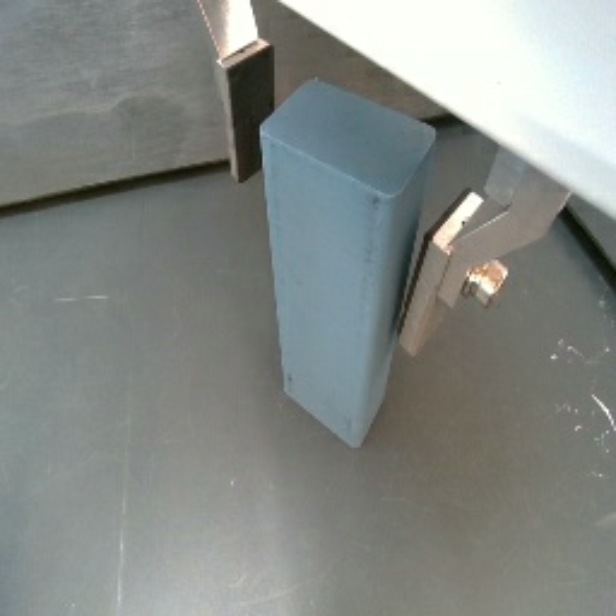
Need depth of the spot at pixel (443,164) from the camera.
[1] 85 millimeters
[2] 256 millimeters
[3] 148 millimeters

[2] 256 millimeters

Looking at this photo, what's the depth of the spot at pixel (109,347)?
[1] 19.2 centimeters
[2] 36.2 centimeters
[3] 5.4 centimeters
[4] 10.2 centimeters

[1] 19.2 centimeters

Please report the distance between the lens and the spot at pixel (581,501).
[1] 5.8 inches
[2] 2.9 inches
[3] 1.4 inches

[1] 5.8 inches

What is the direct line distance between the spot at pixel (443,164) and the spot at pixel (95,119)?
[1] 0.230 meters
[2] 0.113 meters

[1] 0.230 meters

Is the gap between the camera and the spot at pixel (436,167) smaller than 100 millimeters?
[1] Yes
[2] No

[2] No

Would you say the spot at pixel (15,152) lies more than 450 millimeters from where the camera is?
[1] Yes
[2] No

[2] No

